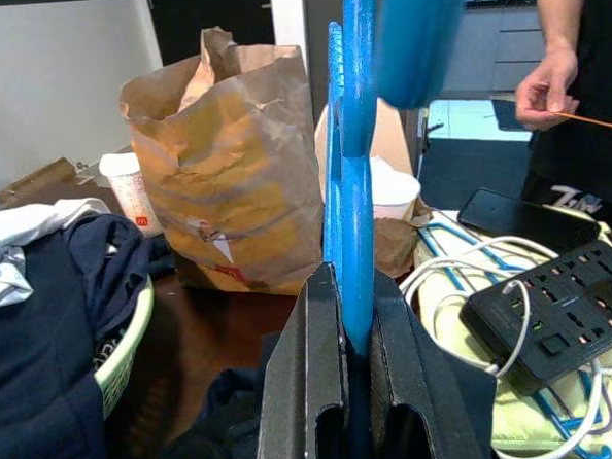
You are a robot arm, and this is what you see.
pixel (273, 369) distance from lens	7.4 cm
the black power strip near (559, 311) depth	37.5 cm
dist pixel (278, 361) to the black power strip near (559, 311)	38.4 cm
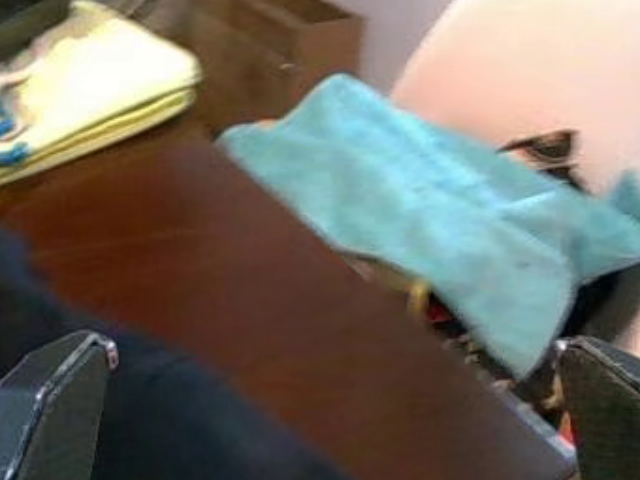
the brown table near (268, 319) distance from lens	34.4 cm
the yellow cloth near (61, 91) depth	46.0 cm
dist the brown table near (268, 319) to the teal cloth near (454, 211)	22.0 cm
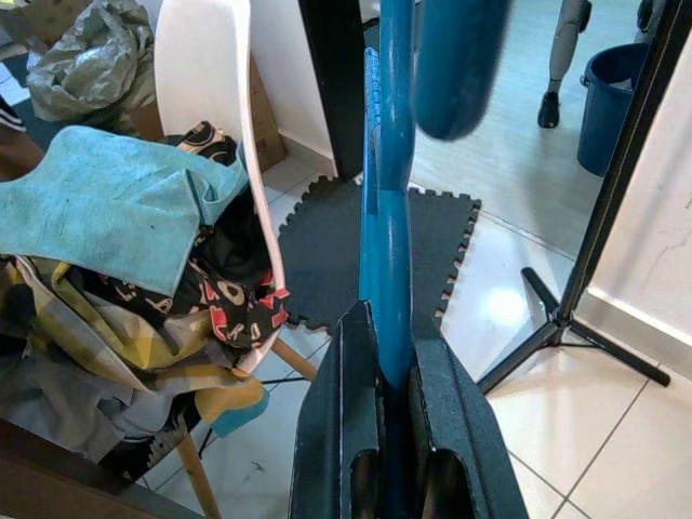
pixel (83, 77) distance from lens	149.1 cm
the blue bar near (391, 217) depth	8.5 cm
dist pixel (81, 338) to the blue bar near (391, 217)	44.6 cm
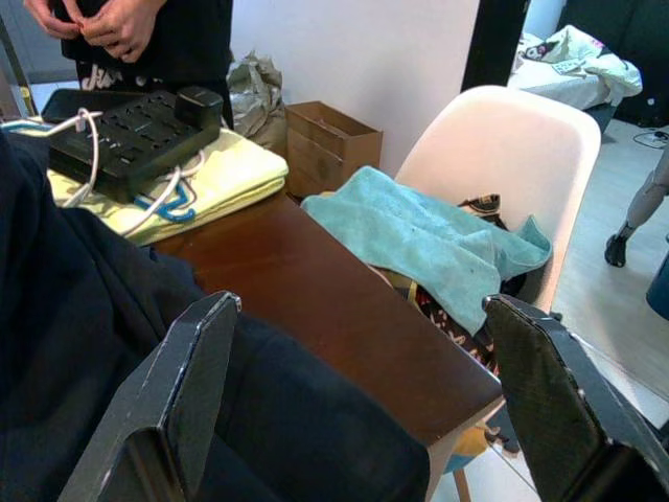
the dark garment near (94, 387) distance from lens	18.8 cm
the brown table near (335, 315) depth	33.6 cm
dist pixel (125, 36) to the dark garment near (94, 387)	66.2 cm
